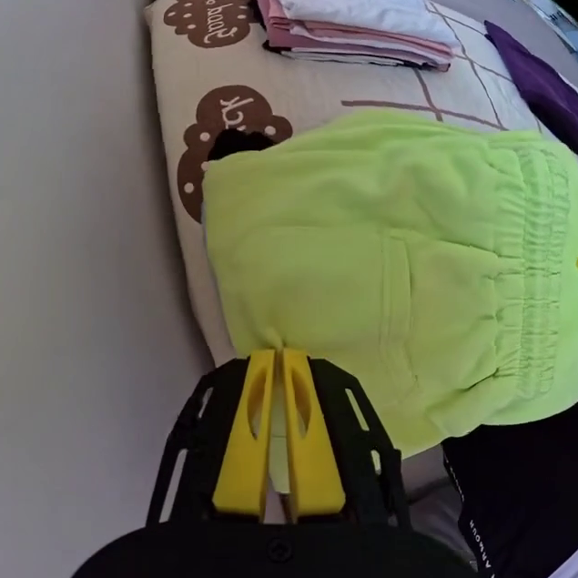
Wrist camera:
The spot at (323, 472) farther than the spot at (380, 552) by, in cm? 2.7 cm
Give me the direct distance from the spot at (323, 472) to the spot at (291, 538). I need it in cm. 2.5 cm
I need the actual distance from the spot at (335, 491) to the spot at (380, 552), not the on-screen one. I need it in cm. 2.2 cm
